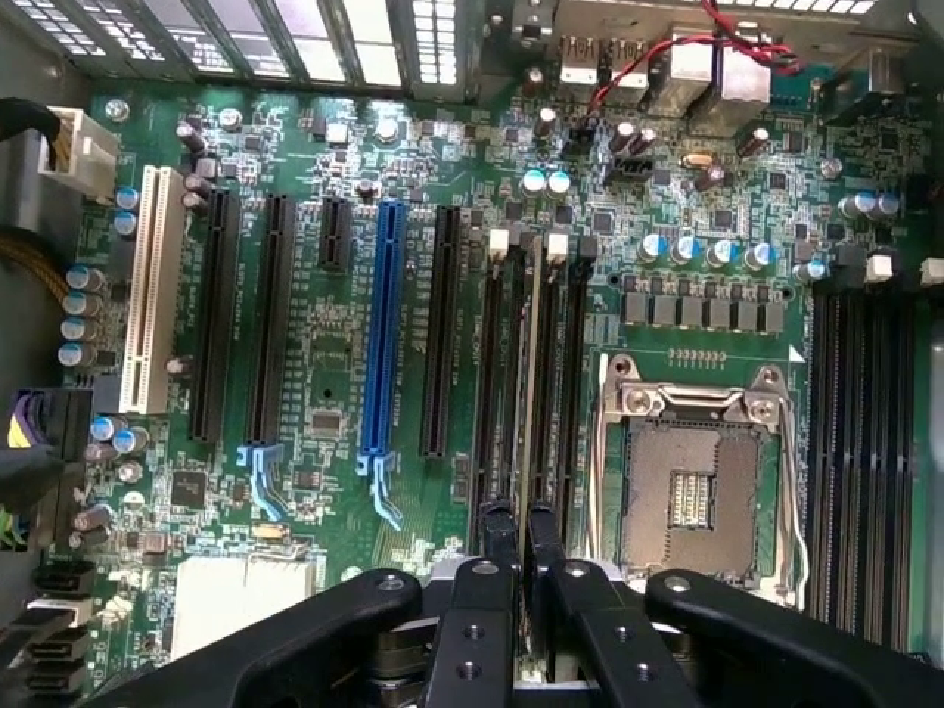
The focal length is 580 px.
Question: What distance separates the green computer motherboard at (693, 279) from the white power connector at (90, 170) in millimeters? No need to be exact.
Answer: 217 mm

